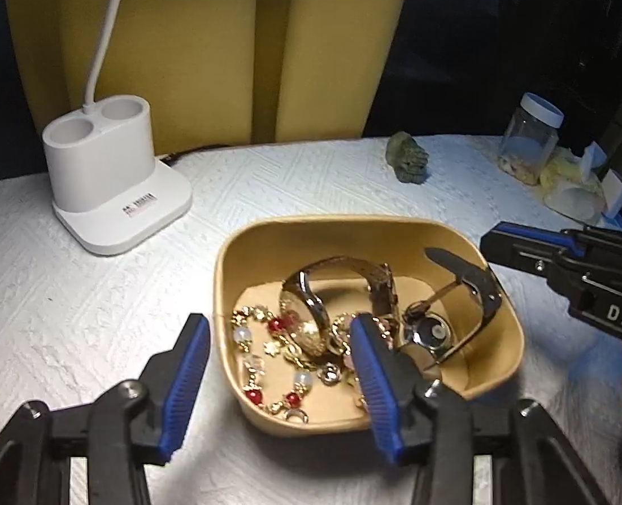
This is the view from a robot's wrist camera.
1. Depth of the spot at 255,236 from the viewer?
It's roughly 19.1 centimeters from the lens.
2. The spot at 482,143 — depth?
It's about 47.1 centimeters away.
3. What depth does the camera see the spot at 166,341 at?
I'd estimate 18.6 centimeters.
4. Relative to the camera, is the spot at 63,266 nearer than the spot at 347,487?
No
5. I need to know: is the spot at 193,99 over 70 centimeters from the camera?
No
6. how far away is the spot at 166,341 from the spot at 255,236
About 8.2 centimeters, straight-line.
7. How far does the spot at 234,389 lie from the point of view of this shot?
I'd estimate 12.4 centimeters.
